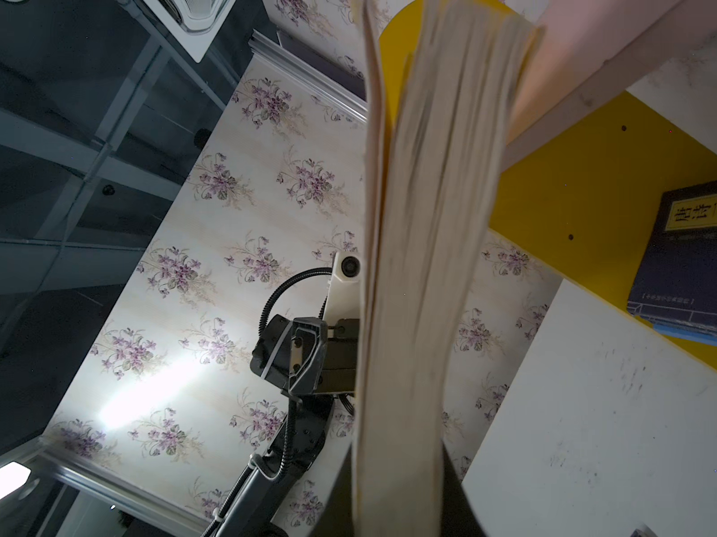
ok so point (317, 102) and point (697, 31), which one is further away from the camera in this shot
point (317, 102)
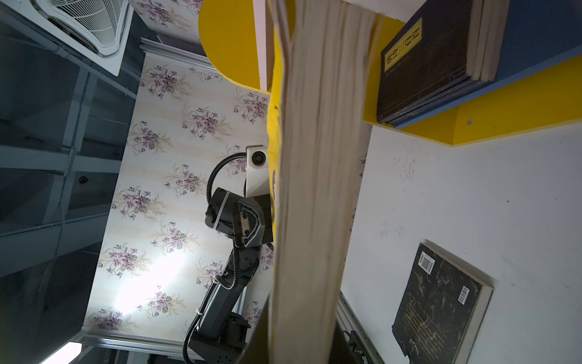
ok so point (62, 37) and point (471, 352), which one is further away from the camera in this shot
point (62, 37)
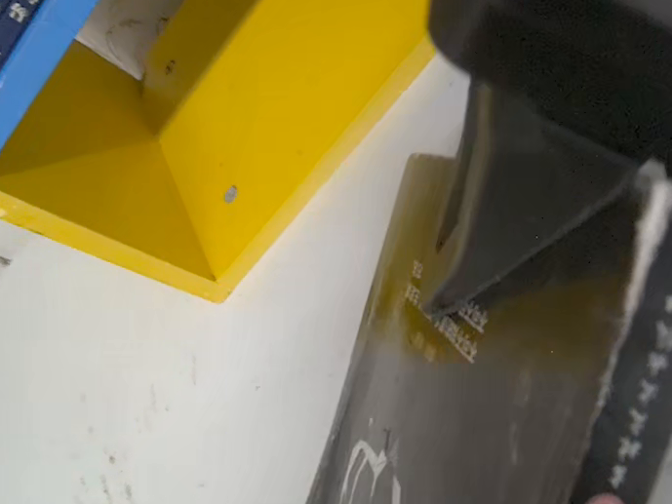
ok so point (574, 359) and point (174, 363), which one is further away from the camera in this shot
point (174, 363)
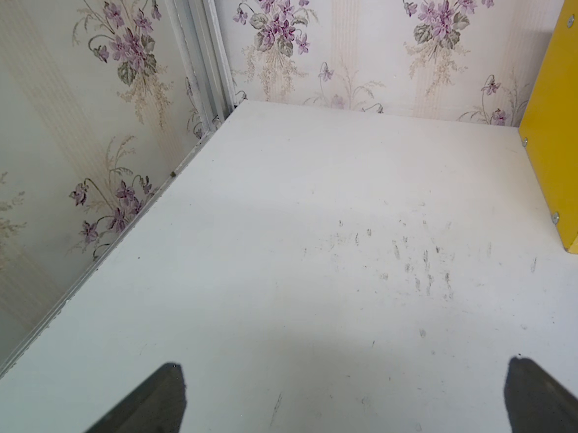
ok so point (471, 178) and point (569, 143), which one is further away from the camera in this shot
point (471, 178)
